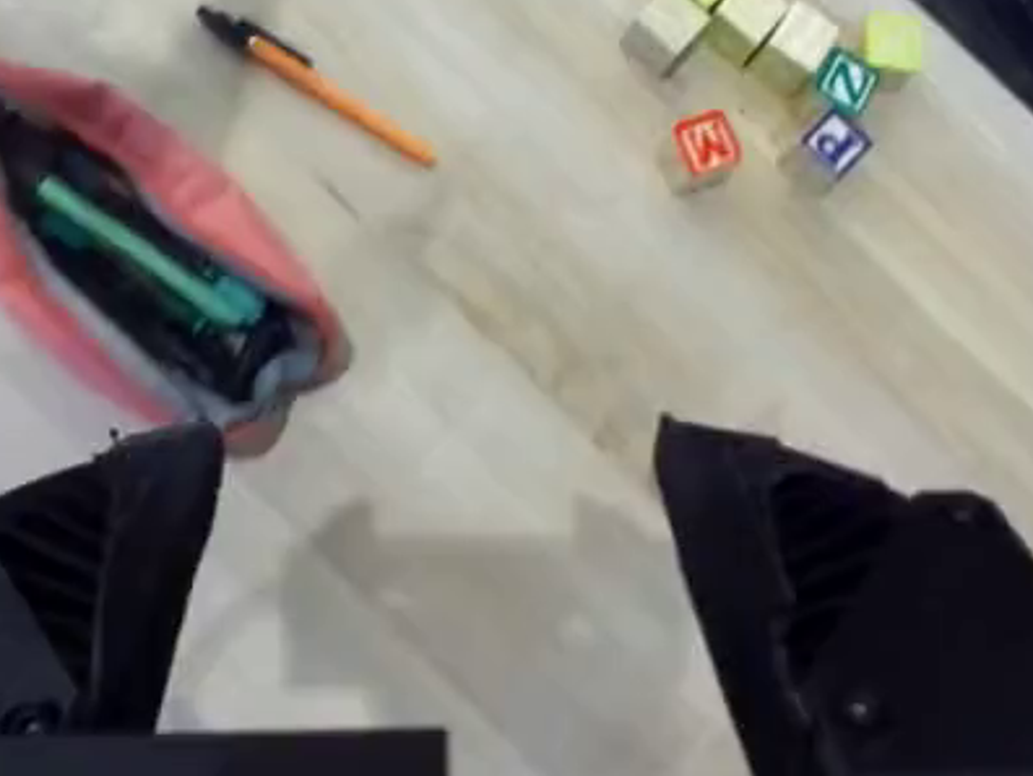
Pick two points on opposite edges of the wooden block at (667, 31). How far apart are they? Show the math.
Actual size ≈ 3.3 cm
Opposite edges: (641, 11), (691, 49)
Apparent size = √((691 - 641)² + (49 - 11)²) = 63 px
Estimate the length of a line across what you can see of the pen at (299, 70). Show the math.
Actual size ≈ 14.5 cm
Opposite edges: (202, 8), (436, 159)
Apparent size = √((436 - 202)² + (159 - 8)²) = 278 px
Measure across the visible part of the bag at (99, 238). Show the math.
Actual size ≈ 10.5 cm
Opposite edges: (18, 320), (189, 149)
Apparent size = √((189 - 18)² + (320 - 149)²) = 242 px
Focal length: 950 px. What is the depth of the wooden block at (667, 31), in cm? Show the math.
Depth = focal length × actual size / apparent size = 950 × 3.3 / 63 = 49.8 cm
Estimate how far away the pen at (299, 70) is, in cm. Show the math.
Depth = focal length × actual size / apparent size = 950 × 14.5 / 278 = 49.6 cm
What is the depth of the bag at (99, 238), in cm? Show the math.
Depth = focal length × actual size / apparent size = 950 × 10.5 / 242 = 41.2 cm
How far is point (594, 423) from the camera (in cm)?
49.6
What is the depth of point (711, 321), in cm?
50.9
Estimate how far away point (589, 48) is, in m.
0.524
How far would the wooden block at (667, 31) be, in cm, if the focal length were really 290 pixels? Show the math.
Depth = focal length × actual size / apparent size = 290 × 3.3 / 63 = 15.2 cm
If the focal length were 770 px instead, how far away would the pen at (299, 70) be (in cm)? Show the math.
Depth = focal length × actual size / apparent size = 770 × 14.5 / 278 = 40.2 cm
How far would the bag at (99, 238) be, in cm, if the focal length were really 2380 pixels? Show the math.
Depth = focal length × actual size / apparent size = 2380 × 10.5 / 242 = 103.3 cm
